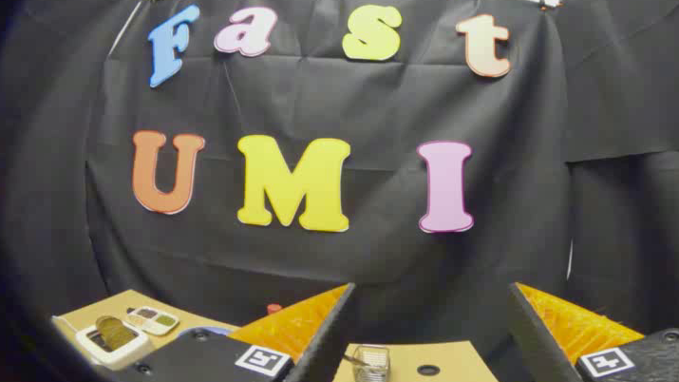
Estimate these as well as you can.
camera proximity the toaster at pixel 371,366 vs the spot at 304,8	The toaster at pixel 371,366
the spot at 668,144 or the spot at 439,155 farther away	The spot at 439,155
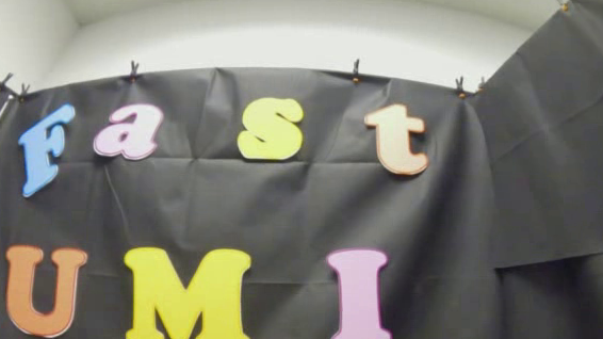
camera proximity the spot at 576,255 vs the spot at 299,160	The spot at 576,255
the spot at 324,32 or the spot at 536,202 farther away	The spot at 324,32
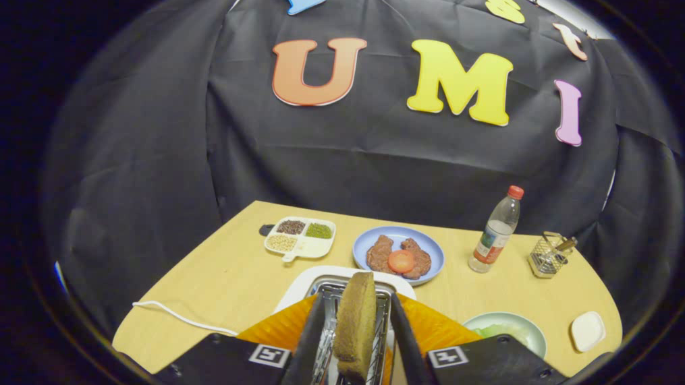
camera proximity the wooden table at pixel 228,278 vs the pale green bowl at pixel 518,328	The pale green bowl
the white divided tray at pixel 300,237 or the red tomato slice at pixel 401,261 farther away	The white divided tray
